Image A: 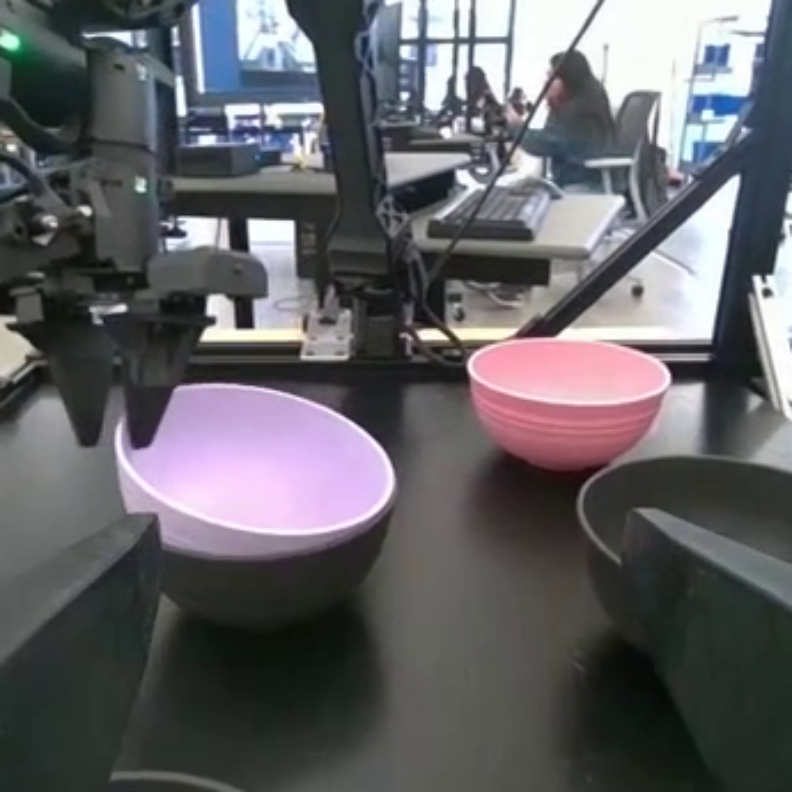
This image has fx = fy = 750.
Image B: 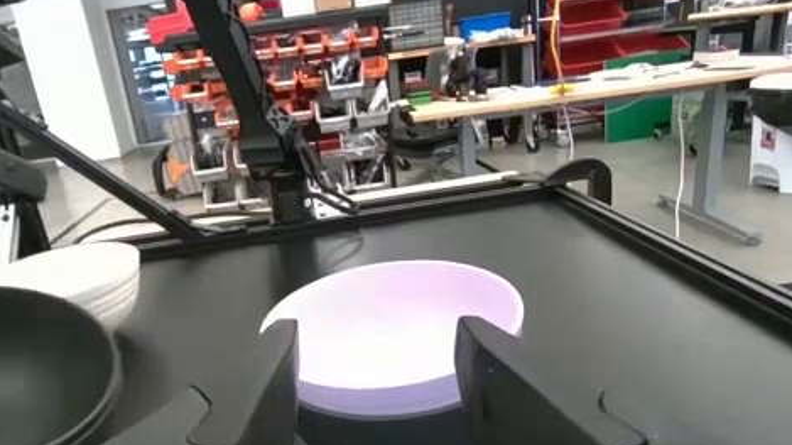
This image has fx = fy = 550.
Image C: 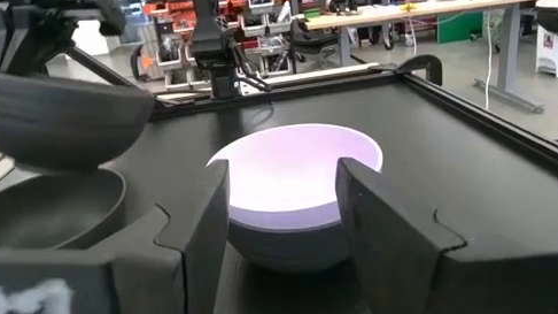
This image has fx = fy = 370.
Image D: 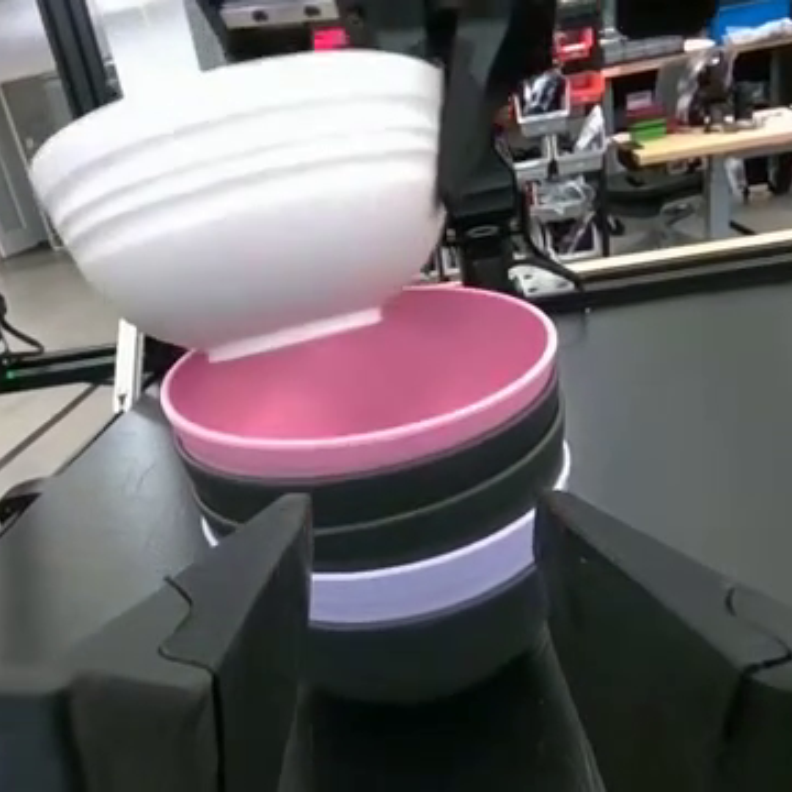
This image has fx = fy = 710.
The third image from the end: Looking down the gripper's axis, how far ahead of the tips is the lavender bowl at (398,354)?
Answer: 21.4 cm
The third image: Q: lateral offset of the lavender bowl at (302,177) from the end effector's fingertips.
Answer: 4.4 cm to the right
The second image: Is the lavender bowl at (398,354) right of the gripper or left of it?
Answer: right
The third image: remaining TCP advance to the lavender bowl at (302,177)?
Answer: 22.4 cm
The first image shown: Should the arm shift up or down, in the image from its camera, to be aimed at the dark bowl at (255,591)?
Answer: down
